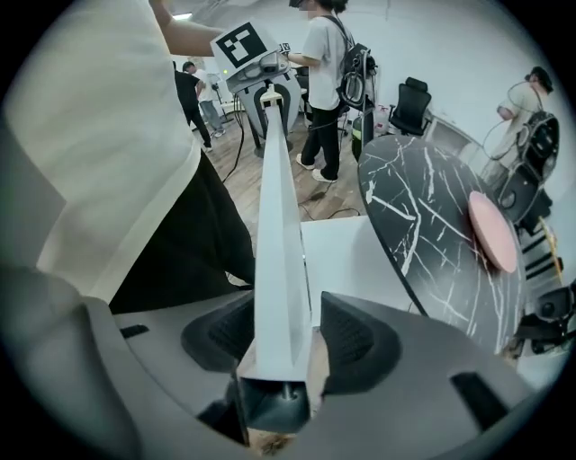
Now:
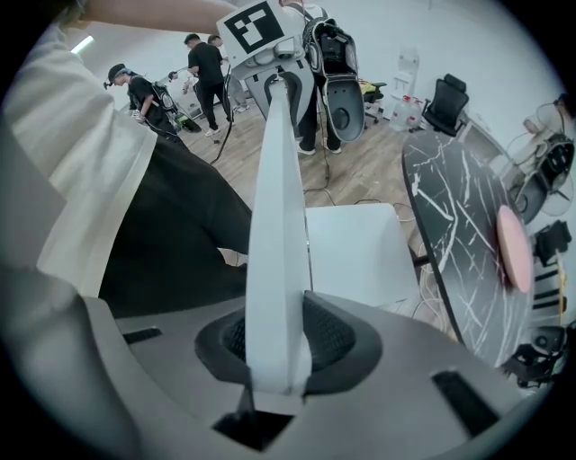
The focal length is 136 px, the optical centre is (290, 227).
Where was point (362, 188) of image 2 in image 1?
[337, 199]
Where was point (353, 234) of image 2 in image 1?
[325, 247]
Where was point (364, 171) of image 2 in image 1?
[338, 182]
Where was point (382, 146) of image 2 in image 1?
[353, 157]
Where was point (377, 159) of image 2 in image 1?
[349, 169]
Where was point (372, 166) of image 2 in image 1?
[345, 177]
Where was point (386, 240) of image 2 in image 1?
[360, 247]
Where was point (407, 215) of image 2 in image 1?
hidden
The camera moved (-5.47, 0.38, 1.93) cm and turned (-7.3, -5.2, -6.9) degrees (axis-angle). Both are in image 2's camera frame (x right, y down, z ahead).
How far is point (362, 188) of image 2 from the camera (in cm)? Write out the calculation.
Match in image 1: (337, 199)
Lens distortion: too large to triangulate
Depth ≈ 105.9 cm
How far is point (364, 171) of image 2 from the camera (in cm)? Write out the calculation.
Match in image 1: (338, 182)
Lens distortion: too large to triangulate
Depth ≈ 114.2 cm
